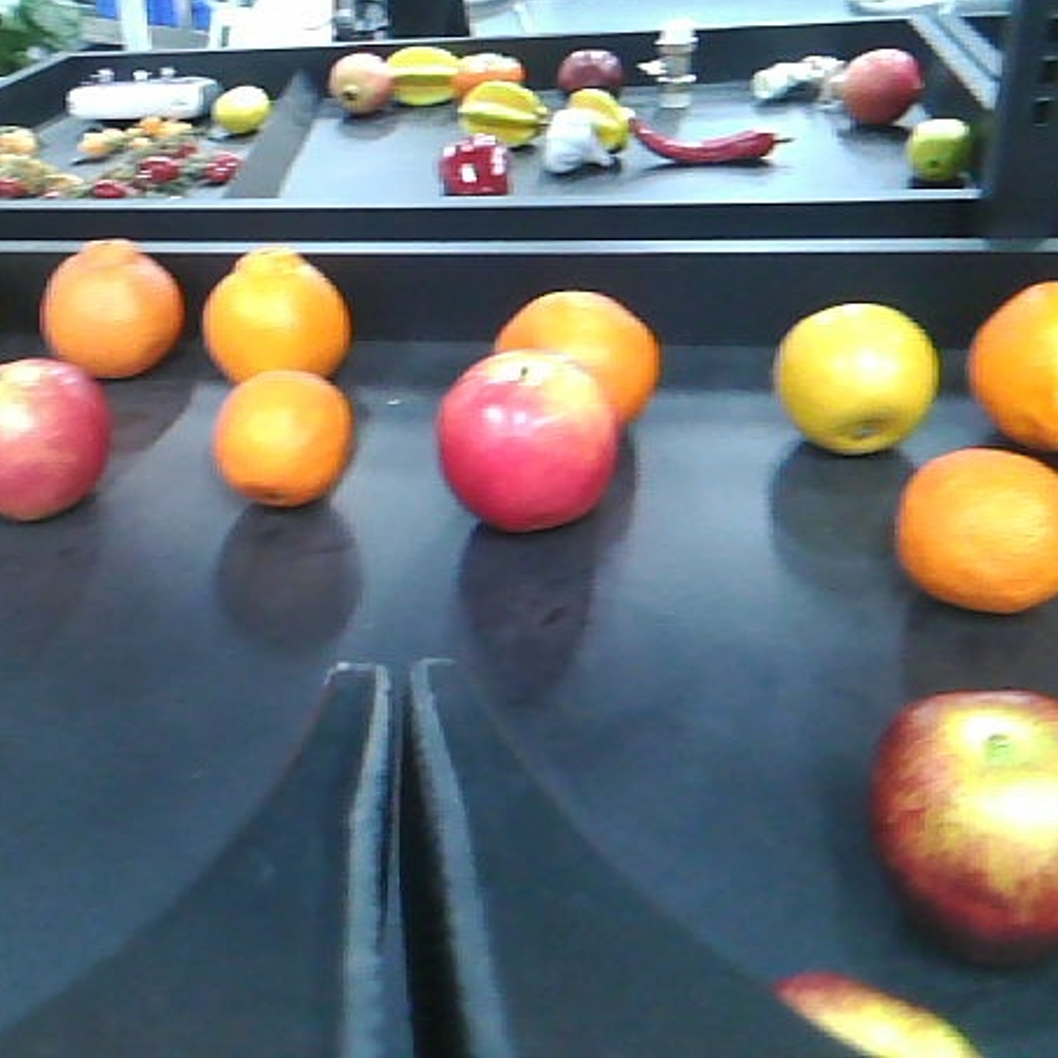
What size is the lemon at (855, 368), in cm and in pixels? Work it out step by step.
Real size ~ 8.5 cm
Edges: (855, 302), (855, 454)
Apparent size = 454 - 302 = 152 px
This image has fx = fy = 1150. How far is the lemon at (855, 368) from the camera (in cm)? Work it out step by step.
Distance from the camera = focal length * real size / apparent size = 1150 * 8.5 / 152 = 64.3 cm
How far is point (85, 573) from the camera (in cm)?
62.3
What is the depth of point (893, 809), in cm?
36.6
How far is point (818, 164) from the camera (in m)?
1.174
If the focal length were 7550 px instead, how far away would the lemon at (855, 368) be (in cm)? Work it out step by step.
Distance from the camera = focal length * real size / apparent size = 7550 * 8.5 / 152 = 422.2 cm
